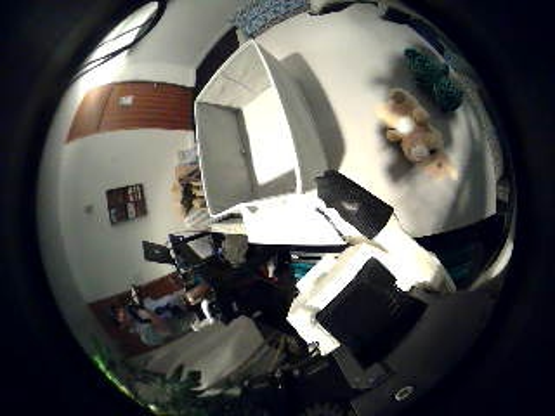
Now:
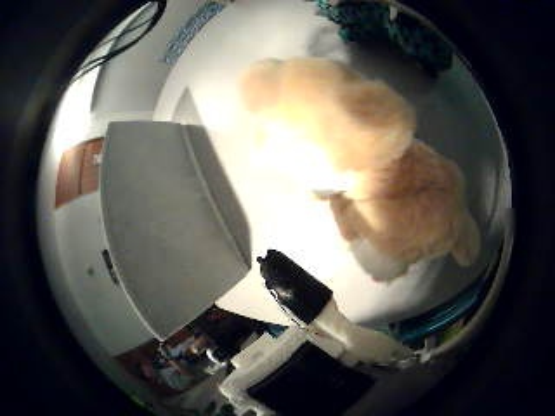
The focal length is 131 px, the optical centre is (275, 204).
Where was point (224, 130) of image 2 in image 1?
[341, 93]
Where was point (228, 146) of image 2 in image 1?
[342, 101]
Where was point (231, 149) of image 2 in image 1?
[345, 104]
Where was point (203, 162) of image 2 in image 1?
[313, 104]
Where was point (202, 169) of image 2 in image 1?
[309, 108]
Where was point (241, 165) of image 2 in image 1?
[351, 114]
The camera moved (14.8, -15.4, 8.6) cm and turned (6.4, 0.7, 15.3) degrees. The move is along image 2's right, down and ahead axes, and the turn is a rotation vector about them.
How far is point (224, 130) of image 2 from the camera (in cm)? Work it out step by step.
In image 1: (341, 93)
Lens distortion: too large to triangulate
Estimated depth ≈ 15.9 cm
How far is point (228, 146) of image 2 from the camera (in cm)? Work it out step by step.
In image 1: (342, 101)
Lens distortion: too large to triangulate
Estimated depth ≈ 16.2 cm
